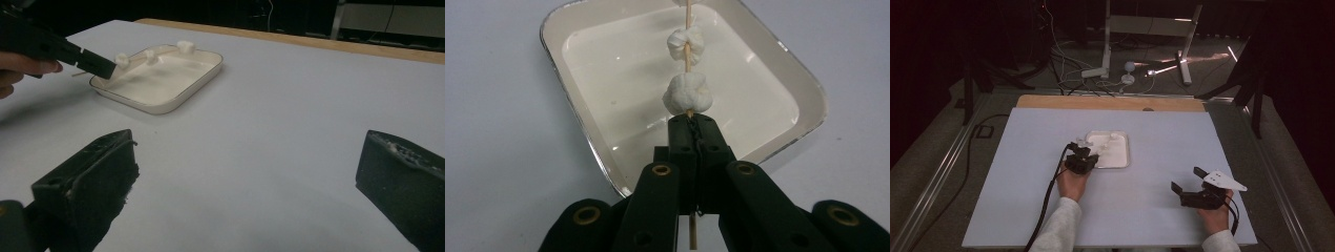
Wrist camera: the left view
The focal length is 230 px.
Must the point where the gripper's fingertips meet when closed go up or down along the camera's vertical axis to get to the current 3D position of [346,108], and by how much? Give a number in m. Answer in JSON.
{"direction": "up", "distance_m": 0.028}

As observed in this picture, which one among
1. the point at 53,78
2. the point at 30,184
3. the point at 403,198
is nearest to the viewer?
the point at 403,198

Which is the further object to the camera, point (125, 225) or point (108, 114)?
point (108, 114)

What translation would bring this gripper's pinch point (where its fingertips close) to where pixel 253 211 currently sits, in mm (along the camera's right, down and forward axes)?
(15, 55, 58)

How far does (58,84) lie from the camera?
35.3 centimetres

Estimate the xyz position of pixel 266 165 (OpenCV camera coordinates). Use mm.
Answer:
(40, 34, 202)

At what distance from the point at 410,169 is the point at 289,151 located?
0.15 m

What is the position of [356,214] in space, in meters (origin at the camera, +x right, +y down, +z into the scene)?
(0.097, 0.063, 0.162)

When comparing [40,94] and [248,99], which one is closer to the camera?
[248,99]

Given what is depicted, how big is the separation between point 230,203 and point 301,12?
174.4 centimetres

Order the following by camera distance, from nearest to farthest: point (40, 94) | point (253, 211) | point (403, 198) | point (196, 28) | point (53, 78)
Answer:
point (403, 198), point (253, 211), point (40, 94), point (53, 78), point (196, 28)

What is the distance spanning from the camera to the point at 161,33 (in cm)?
50.1

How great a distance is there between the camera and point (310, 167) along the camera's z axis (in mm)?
196

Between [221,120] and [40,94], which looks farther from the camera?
[40,94]

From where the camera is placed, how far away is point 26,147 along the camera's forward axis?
0.25 m

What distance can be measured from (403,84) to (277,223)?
24.7cm

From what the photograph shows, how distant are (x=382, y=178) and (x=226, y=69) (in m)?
0.29

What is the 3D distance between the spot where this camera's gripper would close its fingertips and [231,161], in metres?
0.10

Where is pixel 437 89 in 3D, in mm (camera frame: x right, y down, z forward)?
(250, -43, 263)

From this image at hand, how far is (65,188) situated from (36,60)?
0.26 metres

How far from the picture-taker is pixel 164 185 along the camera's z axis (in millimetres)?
195

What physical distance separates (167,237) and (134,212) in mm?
36

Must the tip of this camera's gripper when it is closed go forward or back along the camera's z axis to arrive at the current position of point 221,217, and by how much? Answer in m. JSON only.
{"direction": "forward", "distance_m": 0.056}

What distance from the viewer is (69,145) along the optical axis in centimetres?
24.3

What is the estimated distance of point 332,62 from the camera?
0.33 metres

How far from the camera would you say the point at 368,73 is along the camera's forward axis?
0.994ft

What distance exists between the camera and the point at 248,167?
0.20 meters
